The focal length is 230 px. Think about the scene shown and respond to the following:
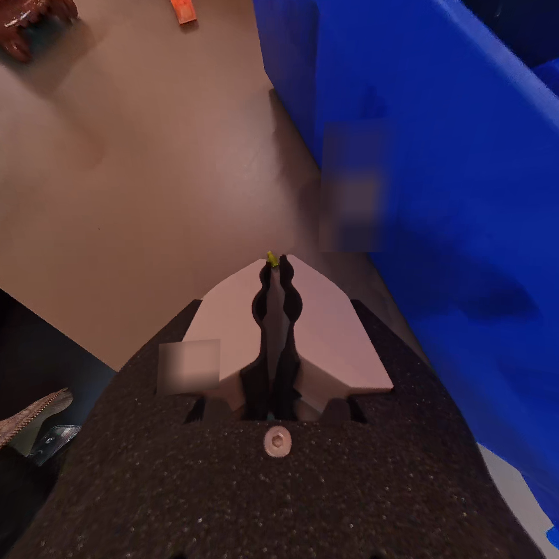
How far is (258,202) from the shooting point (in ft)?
0.52

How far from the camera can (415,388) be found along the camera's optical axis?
0.06m

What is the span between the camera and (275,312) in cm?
13.9

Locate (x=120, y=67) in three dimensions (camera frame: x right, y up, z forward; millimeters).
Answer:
(-133, 177, 196)

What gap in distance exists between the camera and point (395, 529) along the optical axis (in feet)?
0.13

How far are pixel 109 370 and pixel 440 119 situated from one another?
364 millimetres

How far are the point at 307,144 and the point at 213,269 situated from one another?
0.342ft

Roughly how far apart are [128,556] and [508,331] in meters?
0.09

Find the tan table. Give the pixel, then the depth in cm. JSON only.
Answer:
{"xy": [151, 181], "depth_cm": 16.7}

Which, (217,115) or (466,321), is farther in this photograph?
(217,115)

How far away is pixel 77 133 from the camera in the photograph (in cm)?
18.0

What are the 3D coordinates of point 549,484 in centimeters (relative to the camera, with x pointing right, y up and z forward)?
(8.5, -6.5, 7.4)

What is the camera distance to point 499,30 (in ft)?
0.40

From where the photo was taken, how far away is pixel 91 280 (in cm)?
14.9

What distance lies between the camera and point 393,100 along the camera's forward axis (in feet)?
0.22

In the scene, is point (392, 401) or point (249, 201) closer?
point (392, 401)

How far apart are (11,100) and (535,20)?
36.1cm

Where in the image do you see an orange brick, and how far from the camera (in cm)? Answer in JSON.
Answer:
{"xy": [183, 12], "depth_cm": 19.6}
